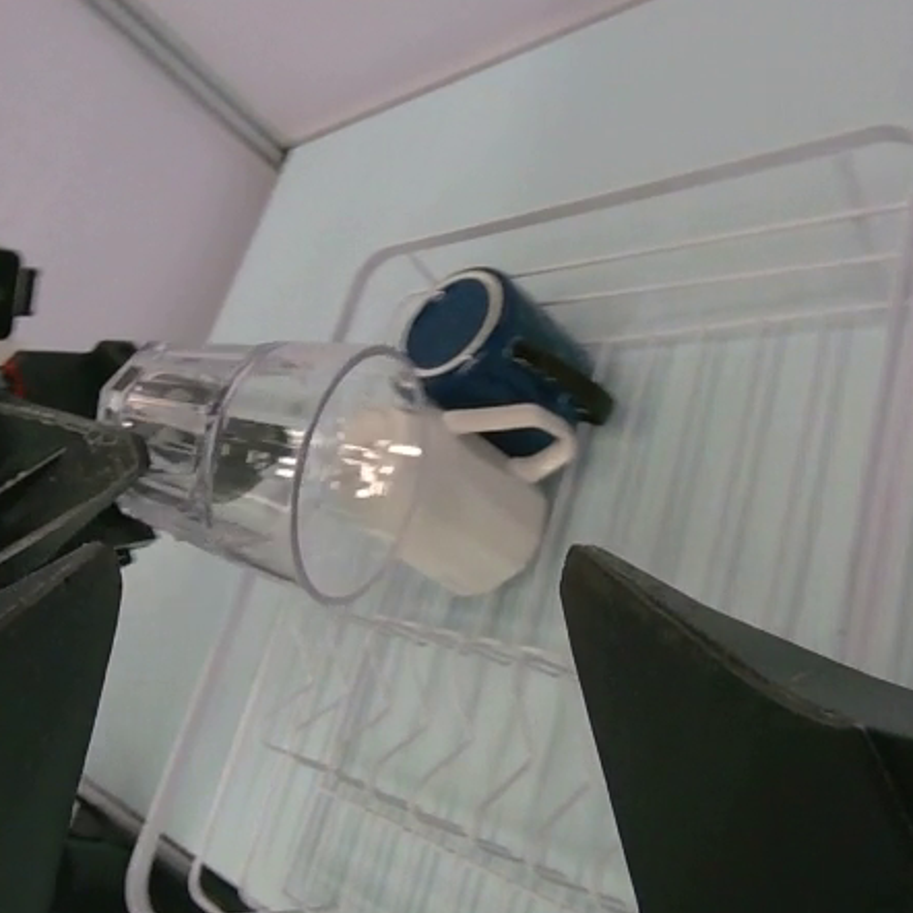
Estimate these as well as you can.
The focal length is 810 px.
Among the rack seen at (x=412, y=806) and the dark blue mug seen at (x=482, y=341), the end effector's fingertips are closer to the dark blue mug.
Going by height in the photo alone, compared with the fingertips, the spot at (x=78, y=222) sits higher.
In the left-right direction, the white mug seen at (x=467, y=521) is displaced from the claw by 6.3 cm to the right.
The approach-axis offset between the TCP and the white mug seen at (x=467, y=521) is 15.9 cm.
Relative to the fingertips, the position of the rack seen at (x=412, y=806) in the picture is lower.
